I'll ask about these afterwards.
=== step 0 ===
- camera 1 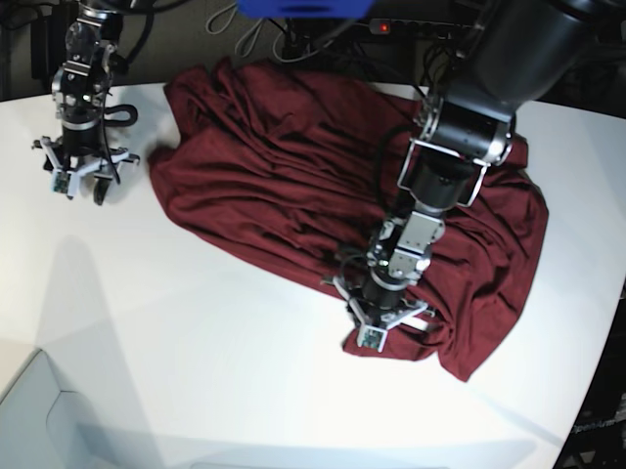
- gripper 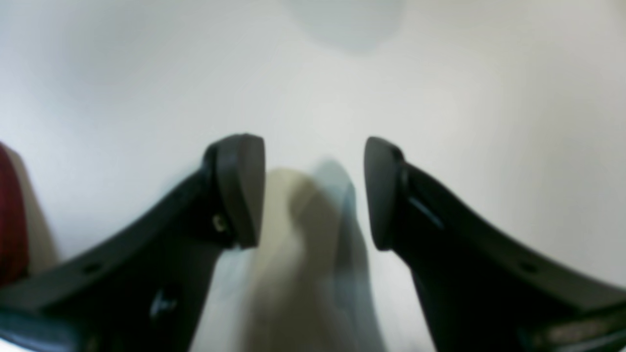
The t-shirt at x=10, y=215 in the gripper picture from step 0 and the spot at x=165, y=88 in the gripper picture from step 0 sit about 82 mm from each other.
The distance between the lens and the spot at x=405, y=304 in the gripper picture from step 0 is 131 mm.
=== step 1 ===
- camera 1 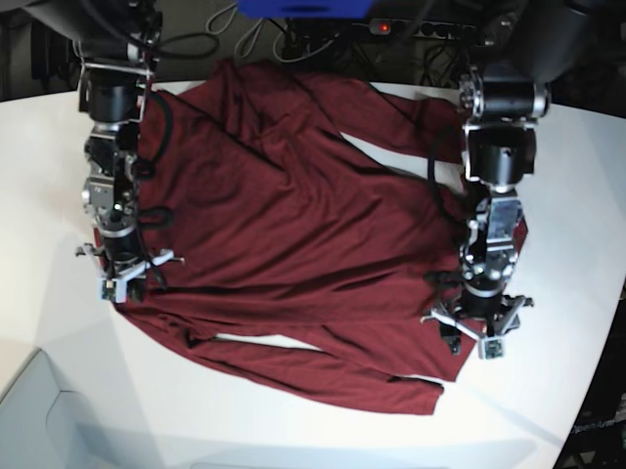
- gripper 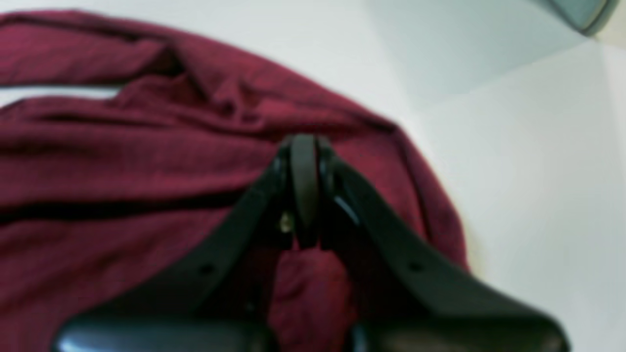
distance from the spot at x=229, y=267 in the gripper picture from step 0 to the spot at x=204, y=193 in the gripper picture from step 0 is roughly 57 mm
